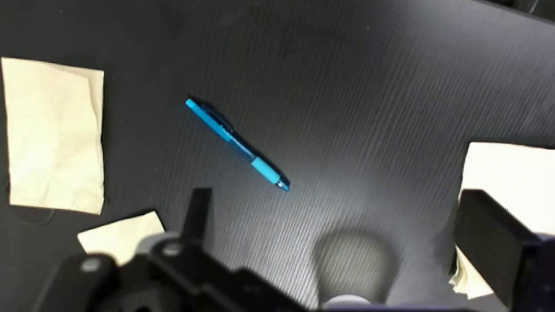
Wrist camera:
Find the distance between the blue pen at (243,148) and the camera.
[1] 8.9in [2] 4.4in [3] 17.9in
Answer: [3]
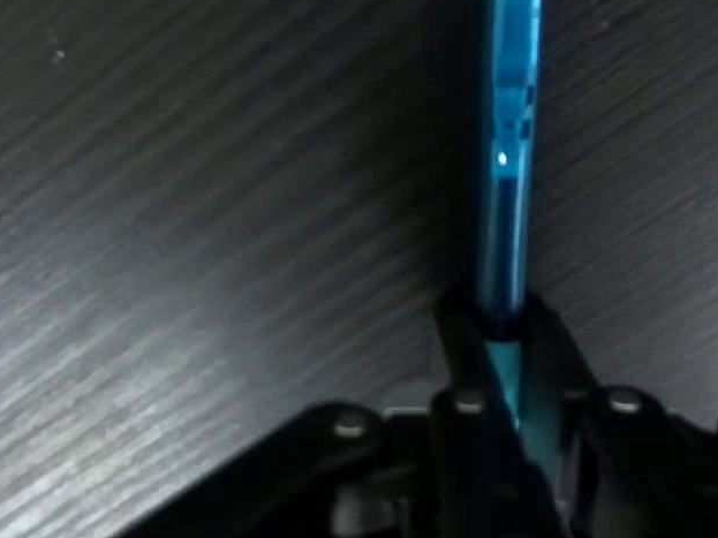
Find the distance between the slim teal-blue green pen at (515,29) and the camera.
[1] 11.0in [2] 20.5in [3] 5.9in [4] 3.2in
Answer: [3]
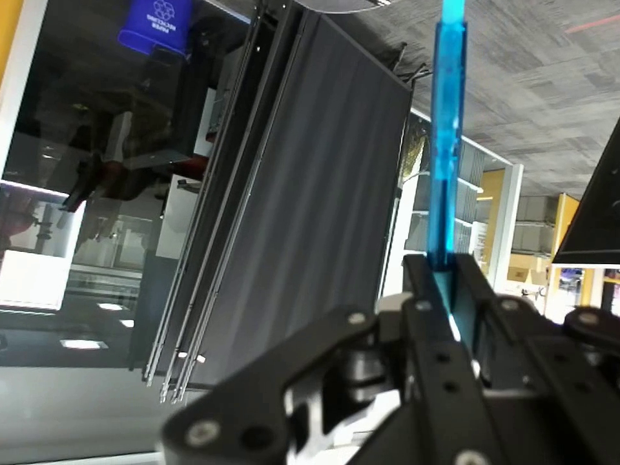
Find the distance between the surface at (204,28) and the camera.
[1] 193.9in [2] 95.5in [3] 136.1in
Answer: [2]
